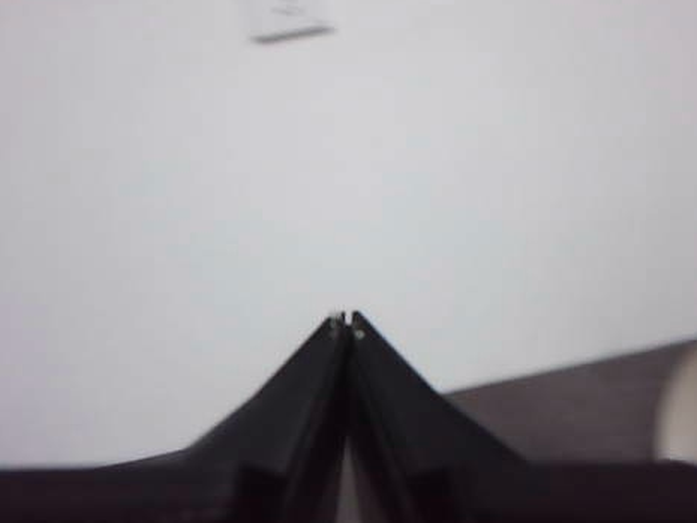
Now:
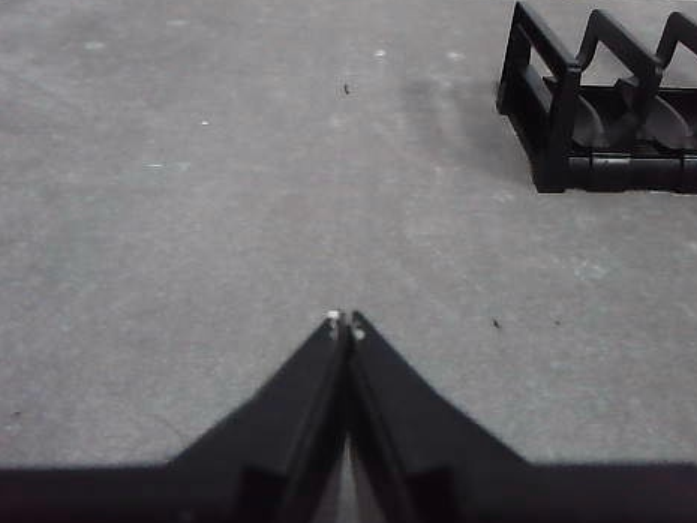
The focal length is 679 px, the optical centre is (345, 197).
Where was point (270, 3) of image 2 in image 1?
hidden
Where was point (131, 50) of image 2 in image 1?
out of view
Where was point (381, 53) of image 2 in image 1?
hidden
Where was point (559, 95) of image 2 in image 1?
out of view
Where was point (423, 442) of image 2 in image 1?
on the gripper
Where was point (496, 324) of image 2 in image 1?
out of view
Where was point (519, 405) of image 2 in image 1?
out of view
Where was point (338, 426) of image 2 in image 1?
on the gripper
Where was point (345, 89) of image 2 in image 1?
out of view
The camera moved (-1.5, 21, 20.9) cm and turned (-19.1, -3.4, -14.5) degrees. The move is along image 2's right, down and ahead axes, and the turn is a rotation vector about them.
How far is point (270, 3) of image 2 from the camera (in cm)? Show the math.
Same point in image 1: hidden, so can't triangulate
Depth: about 67.0 cm
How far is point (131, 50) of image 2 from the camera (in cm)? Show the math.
Same point in image 1: out of view, so can't triangulate
Depth: about 55.2 cm
